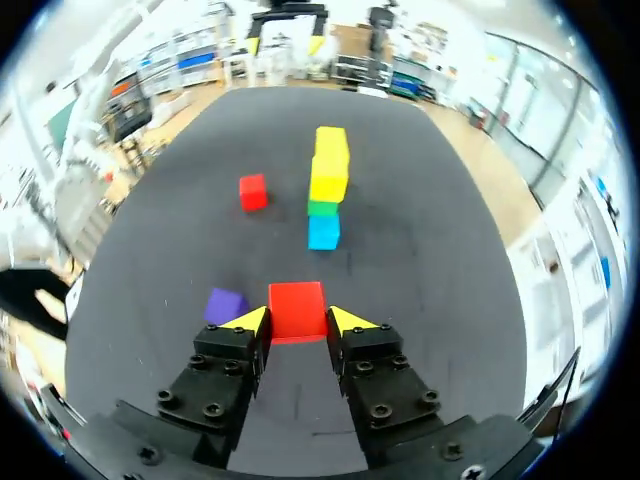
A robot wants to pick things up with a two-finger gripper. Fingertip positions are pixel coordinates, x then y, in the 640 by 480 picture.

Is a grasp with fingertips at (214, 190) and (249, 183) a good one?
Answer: No

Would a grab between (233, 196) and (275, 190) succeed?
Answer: Yes

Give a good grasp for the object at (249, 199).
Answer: [[235, 200], [273, 194]]

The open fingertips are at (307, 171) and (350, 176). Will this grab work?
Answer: Yes

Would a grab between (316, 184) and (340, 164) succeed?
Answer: No

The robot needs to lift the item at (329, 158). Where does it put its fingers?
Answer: [[304, 166], [353, 172]]

